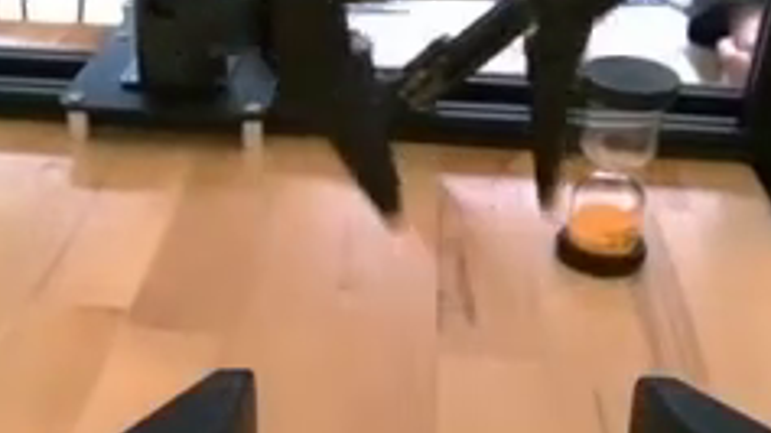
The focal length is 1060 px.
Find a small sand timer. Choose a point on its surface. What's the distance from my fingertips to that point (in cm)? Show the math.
Where the fingertips would meet: pixel (439, 419), depth ≈ 11.0 cm
Small sand timer: pixel (626, 83), depth ≈ 48.6 cm
Forward = object depth - fingertip depth = 48.6 - 11.0 = 37.6 cm
Right of the fingertips ≈ 12.1 cm
Down from the fingertips ≈ -8.9 cm
Straight-line distance = sqrt(forward^2 + right^2 + down^2) = sqrt(37.6^2 + 12.1^2 + (-8.9)^2) = 40.5 cm
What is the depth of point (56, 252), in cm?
52.8
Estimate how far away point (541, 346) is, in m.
0.473
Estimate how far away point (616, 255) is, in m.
0.524
